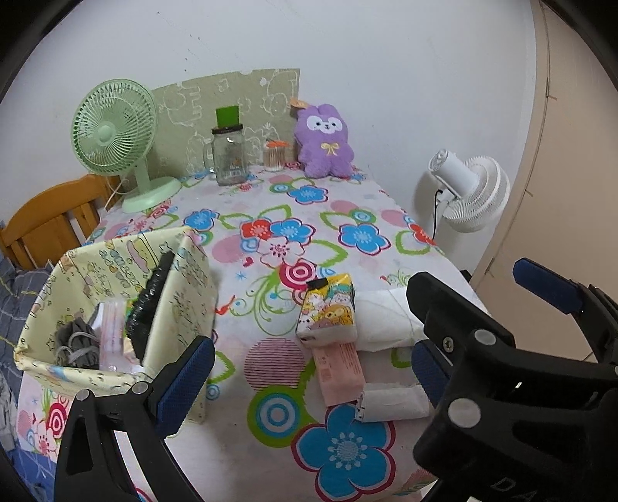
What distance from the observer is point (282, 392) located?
18.7cm

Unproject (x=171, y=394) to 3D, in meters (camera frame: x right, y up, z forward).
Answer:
(-0.050, -0.045, 0.065)

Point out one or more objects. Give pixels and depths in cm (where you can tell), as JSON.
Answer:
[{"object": "green desk fan", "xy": [116, 131]}, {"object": "green lid", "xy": [227, 117], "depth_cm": 41.2}, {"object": "small white roll", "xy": [394, 402], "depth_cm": 16.4}, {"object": "yellow fabric box", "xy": [185, 293], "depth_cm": 16.6}, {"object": "small jar", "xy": [275, 156], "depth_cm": 54.5}, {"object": "cartoon-print tissue pack", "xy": [328, 309], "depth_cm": 20.9}]

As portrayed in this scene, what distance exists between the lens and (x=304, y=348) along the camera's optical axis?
221mm

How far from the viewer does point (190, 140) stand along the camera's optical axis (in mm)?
521

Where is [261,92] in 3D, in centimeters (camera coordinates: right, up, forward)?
(-13.0, 46.4, 48.5)

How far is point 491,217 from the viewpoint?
539 mm

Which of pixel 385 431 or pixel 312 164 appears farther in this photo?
pixel 312 164

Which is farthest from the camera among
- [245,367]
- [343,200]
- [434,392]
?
[343,200]

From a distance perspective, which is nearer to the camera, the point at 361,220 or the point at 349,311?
the point at 349,311

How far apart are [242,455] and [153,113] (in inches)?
21.26

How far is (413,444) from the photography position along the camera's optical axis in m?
0.147

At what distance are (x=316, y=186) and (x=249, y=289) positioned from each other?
12.36 inches

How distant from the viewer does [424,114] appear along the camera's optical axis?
0.593 metres

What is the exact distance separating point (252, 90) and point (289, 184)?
0.974 feet

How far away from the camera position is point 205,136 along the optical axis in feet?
1.730

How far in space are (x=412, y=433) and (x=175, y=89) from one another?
0.797m

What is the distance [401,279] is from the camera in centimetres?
29.3
